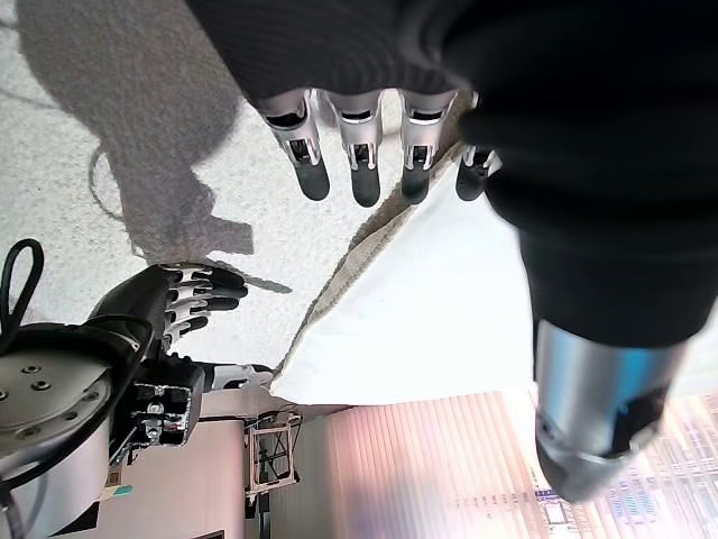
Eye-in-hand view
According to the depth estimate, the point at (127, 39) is 22.9cm from the camera.
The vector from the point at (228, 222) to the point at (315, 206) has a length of 8.5cm.
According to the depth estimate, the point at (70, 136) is 26.9cm from the camera.
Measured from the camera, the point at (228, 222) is 33.3cm away.
